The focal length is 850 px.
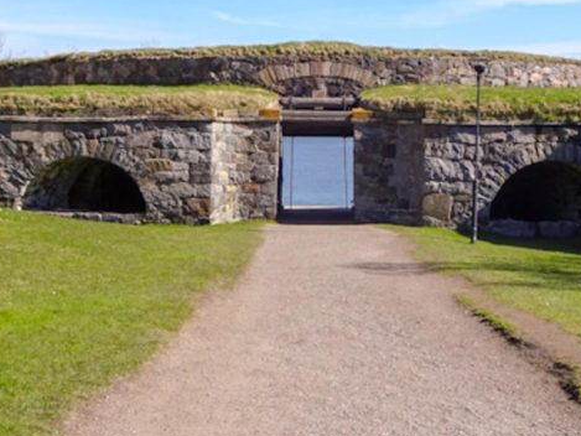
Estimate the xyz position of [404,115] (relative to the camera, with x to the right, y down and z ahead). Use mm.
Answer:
(2557, -2292, 18916)

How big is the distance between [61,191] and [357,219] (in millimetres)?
7100

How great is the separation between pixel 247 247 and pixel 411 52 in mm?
9262

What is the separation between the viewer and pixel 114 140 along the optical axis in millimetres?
18858

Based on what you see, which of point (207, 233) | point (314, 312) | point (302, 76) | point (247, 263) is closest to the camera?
point (314, 312)

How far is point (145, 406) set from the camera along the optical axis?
256 inches

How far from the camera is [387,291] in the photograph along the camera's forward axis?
1143 centimetres

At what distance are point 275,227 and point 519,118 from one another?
596cm

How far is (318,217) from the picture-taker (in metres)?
21.1

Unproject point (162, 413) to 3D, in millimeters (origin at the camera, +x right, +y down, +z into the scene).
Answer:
(-934, 1428, 6401)

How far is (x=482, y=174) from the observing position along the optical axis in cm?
1874

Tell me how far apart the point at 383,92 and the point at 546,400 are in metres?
14.3

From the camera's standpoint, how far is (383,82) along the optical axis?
71.5ft

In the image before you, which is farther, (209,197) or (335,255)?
(209,197)

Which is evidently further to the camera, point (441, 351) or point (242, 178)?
point (242, 178)

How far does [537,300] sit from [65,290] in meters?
5.82

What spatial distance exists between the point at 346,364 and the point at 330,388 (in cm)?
76

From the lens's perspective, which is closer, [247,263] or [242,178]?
[247,263]

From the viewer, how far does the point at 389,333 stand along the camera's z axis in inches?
360

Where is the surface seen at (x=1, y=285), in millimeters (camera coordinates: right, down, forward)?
(-3494, 809, 10523)

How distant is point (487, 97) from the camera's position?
63.0 ft

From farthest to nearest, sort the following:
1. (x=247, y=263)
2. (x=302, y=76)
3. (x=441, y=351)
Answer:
(x=302, y=76) > (x=247, y=263) > (x=441, y=351)

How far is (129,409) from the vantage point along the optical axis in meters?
6.41
